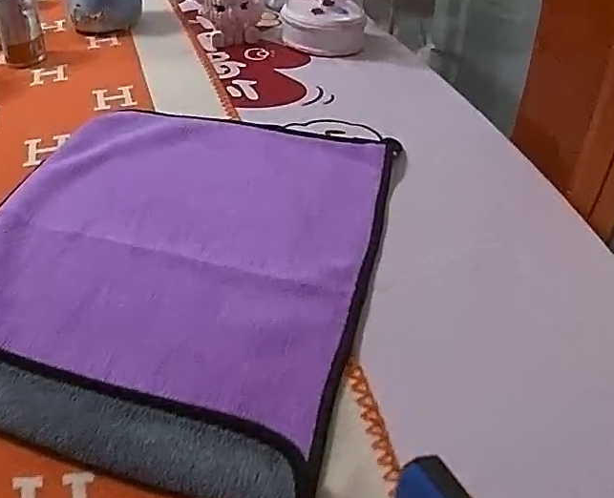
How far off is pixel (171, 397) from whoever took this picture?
30.8 centimeters

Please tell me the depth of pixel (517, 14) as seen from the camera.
72.4 centimeters

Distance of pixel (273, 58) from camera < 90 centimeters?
yes

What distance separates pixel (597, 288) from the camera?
41.8 centimeters

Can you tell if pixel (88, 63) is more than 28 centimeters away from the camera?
yes

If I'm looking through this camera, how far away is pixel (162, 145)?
49.2 centimeters

